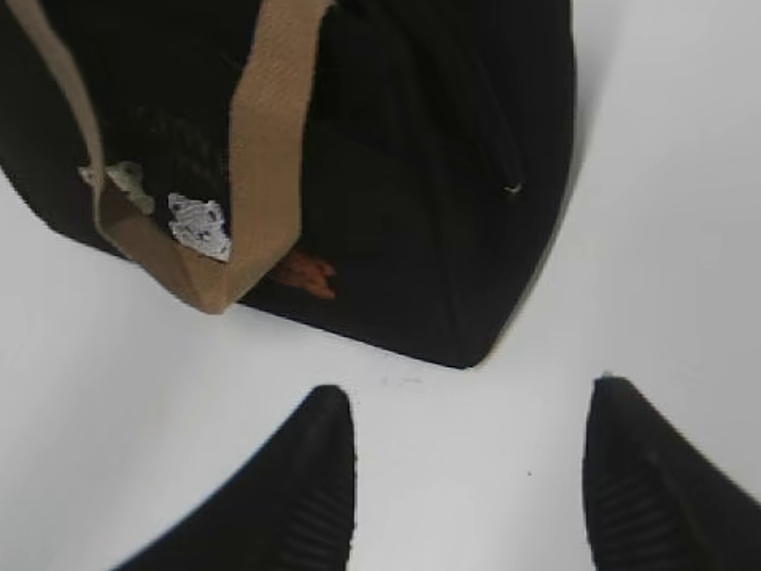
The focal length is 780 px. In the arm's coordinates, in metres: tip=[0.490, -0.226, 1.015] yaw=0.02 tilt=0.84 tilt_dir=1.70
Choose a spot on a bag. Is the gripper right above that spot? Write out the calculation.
Bag: at (445, 105)
Where the gripper would land: (526, 557)
Error right in the image: about -0.016 m
Error up in the image: about 0.131 m
Image right, in the arm's axes = (cos(yaw), sin(yaw)) = (cos(0.02), sin(0.02)) = (1.000, 0.020)
Image up, in the arm's axes = (-sin(yaw), cos(yaw)) = (-0.020, 1.000)
Move = error right * image right + error up * image up = -0.016 * (1.000, 0.020) + 0.131 * (-0.020, 1.000) = (-0.019, 0.131) m
New position = tip + move = (0.490, -0.226) + (-0.019, 0.131) = (0.471, -0.095) m
Distance to move = sqrt((-0.019)^2 + 0.131^2) = 0.132 m
Lined up (within 0.02 m)? 0.132 >= 0.02, so no
